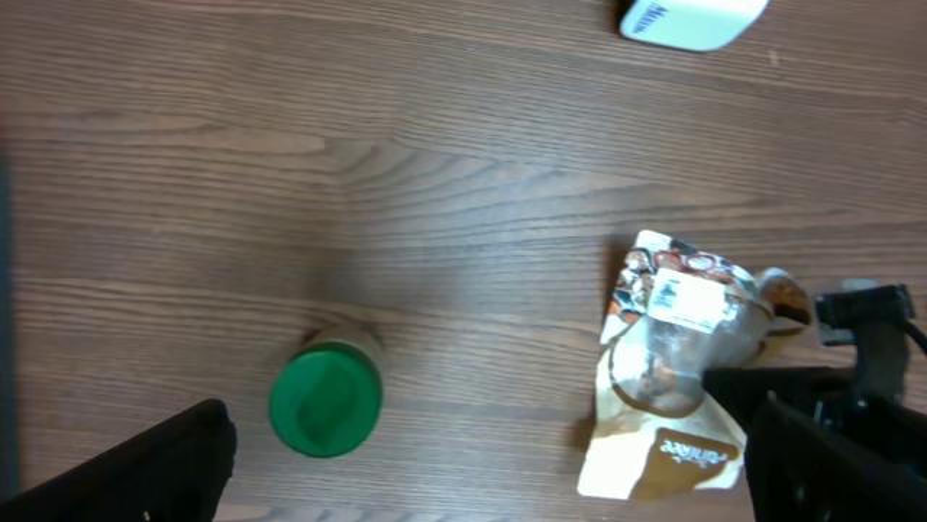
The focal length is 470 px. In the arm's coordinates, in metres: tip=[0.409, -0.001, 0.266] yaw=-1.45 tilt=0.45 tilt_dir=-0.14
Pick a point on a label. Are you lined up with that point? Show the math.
Label: at (687, 303)
Going straight down, the gripper lands at: (421, 298)
Error right in the picture ≈ 0.205 m
Error up in the picture ≈ -0.003 m
Picture right, in the arm's axes = (cos(yaw), sin(yaw)) = (cos(-1.45), sin(-1.45)) = (0.121, -0.993)
Picture up, in the arm's axes = (-sin(yaw), cos(yaw)) = (0.993, 0.121)
Move = error right × picture right + error up × picture up = 0.205 × (0.121, -0.993) + (-0.003) × (0.993, 0.121) = (0.022, -0.204) m
New position = tip + move = (0.409, -0.001) + (0.022, -0.204) = (0.431, -0.205) m
Distance to move = √(0.022² + (-0.204)²) = 0.205 m
Lined up (within 0.02 m)? 0.205 ≥ 0.02, so no
